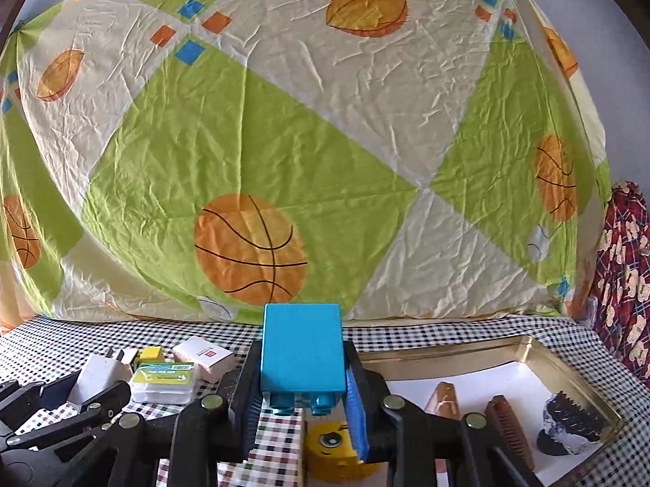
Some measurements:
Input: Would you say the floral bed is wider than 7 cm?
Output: not in the image
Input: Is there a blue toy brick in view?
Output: yes
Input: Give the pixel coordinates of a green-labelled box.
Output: <163, 382>
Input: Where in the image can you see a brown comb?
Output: <508, 427>
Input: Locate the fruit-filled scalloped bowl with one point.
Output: no fruit-filled scalloped bowl visible
